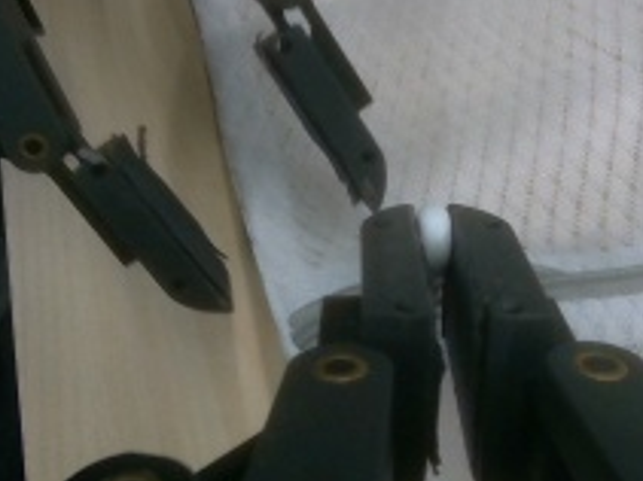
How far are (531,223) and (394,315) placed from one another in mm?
100

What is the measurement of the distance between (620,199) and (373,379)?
0.387 feet

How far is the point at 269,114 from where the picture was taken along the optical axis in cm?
18.5

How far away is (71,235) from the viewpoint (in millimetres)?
186

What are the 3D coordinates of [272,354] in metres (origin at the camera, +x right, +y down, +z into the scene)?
(-0.012, 0.028, 0.167)

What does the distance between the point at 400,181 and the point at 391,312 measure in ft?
0.330

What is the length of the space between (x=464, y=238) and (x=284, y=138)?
0.326ft

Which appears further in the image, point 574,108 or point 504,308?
point 574,108

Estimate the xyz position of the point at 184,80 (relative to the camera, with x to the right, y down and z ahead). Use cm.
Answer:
(-3.9, -4.7, 19.4)

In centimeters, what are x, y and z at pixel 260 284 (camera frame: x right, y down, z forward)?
(-1.5, 1.1, 17.3)

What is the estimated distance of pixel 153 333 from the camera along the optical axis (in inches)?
6.86

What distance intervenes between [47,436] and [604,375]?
0.483 ft

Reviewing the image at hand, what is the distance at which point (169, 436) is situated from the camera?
0.545ft

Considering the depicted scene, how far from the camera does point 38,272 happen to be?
0.607 ft

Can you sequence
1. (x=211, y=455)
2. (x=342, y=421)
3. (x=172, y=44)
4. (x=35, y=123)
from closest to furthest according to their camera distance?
(x=342, y=421)
(x=35, y=123)
(x=211, y=455)
(x=172, y=44)

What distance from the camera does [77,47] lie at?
203mm

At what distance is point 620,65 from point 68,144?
0.137m

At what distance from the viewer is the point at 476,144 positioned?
0.562 feet

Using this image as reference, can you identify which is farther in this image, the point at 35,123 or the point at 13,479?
the point at 13,479

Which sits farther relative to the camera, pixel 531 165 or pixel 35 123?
pixel 531 165

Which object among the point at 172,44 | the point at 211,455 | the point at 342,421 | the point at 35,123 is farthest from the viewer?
the point at 172,44

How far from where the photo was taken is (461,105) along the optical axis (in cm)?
17.5

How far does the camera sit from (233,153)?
184 millimetres
